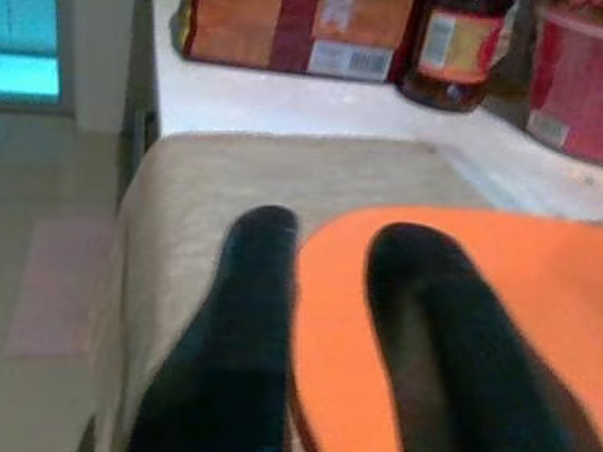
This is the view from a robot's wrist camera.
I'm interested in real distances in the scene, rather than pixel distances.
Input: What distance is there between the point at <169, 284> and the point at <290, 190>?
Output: 0.093 meters or so.
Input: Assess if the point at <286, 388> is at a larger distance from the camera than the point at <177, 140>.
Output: No.
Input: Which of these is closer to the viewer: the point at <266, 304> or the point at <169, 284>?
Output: The point at <266, 304> is closer.
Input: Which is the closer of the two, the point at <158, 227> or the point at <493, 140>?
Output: The nearer one is the point at <158, 227>.
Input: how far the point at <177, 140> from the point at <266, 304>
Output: I'd say 0.270 meters.
